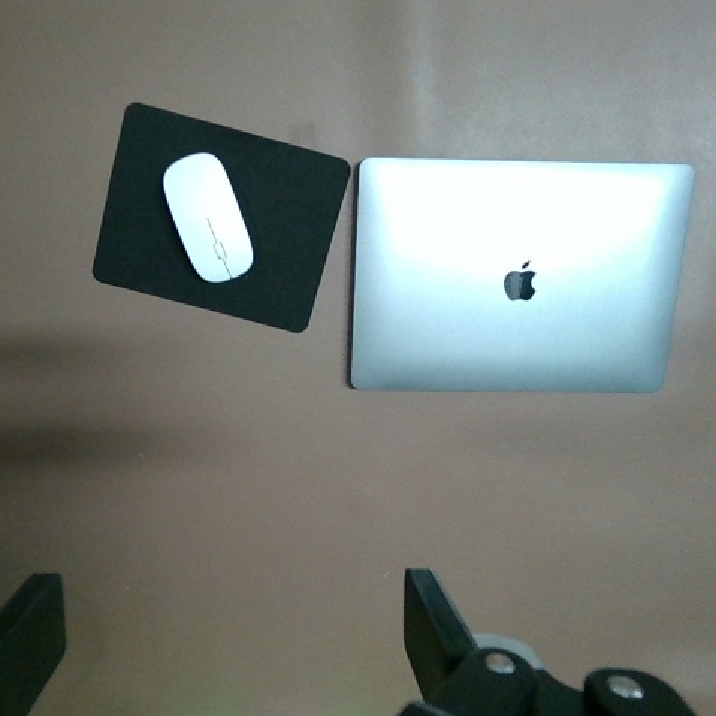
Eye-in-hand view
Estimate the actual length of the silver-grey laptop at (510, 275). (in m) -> 0.302 m.
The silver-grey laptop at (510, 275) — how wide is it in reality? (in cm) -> 21.0 cm.
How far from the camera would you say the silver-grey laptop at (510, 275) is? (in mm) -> 532 mm.
